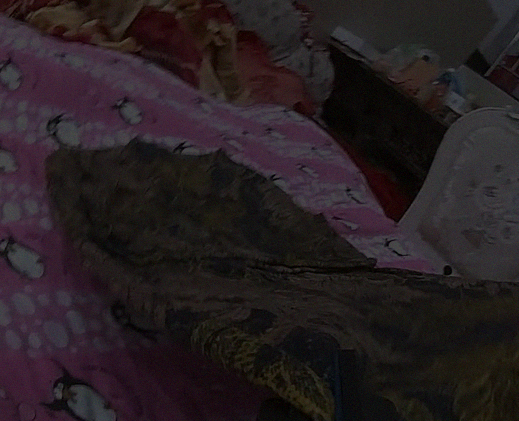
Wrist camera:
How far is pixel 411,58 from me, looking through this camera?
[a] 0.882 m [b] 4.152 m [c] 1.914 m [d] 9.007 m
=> c
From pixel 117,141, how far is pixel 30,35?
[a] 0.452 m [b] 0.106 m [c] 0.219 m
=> c
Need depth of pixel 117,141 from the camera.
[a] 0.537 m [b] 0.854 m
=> a
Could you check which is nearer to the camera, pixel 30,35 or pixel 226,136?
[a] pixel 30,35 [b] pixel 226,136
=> a
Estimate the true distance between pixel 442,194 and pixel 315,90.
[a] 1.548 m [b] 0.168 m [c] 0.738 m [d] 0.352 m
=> c
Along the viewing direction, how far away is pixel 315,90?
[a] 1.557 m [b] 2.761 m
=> a
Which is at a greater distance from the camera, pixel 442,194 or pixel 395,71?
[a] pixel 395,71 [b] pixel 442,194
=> a
